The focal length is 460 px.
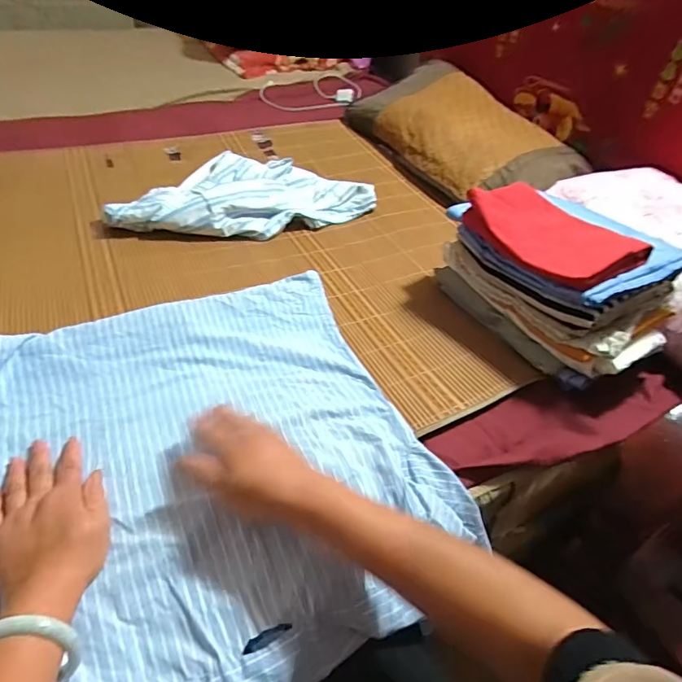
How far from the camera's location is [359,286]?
776 millimetres

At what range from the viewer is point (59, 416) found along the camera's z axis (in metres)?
0.53

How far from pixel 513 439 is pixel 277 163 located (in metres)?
0.73

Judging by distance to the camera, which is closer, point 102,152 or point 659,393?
point 659,393

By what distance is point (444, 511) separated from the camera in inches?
19.37

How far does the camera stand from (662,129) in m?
0.92

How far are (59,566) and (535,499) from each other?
534 millimetres

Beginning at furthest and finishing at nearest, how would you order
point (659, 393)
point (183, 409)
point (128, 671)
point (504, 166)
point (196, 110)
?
1. point (196, 110)
2. point (504, 166)
3. point (659, 393)
4. point (183, 409)
5. point (128, 671)

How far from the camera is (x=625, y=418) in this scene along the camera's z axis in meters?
0.59

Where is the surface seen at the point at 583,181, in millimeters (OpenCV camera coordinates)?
(440, -289, 839)

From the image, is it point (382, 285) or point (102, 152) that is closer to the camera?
point (382, 285)

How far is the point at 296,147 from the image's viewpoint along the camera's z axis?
1159 mm

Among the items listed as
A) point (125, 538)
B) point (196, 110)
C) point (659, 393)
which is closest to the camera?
point (125, 538)

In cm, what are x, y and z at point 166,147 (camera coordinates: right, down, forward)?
(-39.6, -43.8, 104.8)

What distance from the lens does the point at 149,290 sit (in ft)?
2.32

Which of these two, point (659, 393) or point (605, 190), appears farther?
point (605, 190)

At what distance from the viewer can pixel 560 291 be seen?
58.9 cm

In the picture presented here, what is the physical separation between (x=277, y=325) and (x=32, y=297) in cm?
35.3

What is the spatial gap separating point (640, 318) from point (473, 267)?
0.23 m

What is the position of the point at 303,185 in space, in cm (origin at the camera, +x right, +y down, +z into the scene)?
(-7.5, -31.6, 94.1)

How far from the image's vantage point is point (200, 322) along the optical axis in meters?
0.64

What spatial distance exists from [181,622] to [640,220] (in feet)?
2.82

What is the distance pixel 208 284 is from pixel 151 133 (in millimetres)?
708
